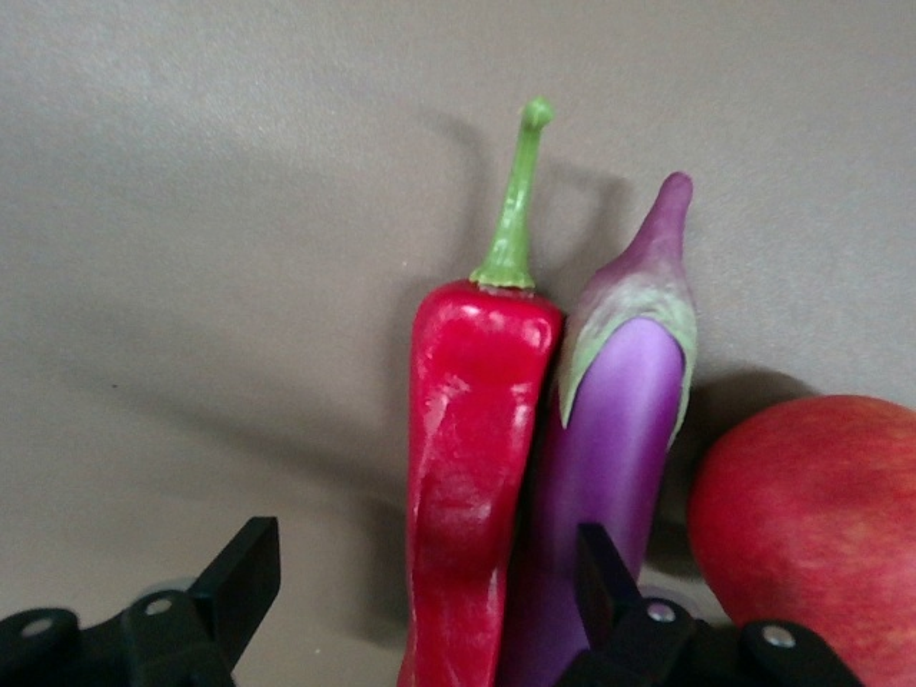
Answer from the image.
Question: What translation of the gripper, in its own frame, lands the fingertips on the slim purple eggplant?
Answer: Right by 49 mm / up by 51 mm / back by 22 mm

